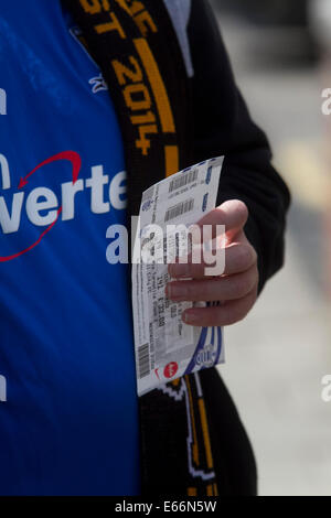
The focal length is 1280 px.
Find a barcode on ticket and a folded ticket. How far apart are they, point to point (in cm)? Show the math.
Barcode on ticket: pixel (143, 360), depth ≈ 86.5 cm
Folded ticket: pixel (152, 276), depth ≈ 85.7 cm
Difference across the image ≈ 5.8 cm
Depth difference = 86.5 - 85.7 = 0.8 cm
Total distance = √(difference across the image² + depth difference²) = √(5.8² + 0.8²) = 5.9 cm
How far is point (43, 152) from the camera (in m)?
0.856
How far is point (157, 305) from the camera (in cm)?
86.3
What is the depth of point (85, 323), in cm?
85.9
